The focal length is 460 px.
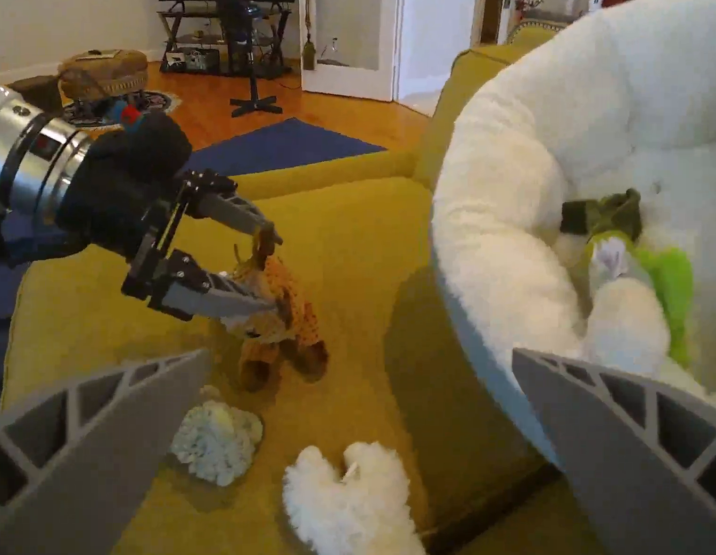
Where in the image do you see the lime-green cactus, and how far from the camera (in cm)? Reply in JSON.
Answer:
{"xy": [671, 286], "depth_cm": 33.5}

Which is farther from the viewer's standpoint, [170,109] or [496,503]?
[170,109]

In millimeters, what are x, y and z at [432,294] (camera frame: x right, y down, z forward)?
(86, 21, 531)

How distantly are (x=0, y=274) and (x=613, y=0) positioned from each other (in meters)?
2.62

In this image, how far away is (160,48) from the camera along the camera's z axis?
14.604 ft

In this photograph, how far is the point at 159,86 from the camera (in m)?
3.81

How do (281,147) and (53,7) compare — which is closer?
(281,147)

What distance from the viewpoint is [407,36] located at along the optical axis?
10.717 ft

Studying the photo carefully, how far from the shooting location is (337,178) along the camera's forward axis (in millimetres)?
890

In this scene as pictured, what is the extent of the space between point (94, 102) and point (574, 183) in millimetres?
3499

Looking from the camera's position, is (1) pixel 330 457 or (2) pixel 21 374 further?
(2) pixel 21 374

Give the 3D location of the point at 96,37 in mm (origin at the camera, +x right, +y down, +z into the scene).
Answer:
(-2617, -2353, 4091)

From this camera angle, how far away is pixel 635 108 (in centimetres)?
44.6

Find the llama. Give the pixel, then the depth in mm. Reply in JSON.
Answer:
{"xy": [375, 540], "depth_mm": 291}

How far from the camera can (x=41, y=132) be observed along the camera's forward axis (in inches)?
10.46

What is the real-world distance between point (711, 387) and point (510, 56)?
661mm

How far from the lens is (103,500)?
0.245ft

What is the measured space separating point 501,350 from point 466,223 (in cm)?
11.8

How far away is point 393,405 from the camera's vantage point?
0.42m
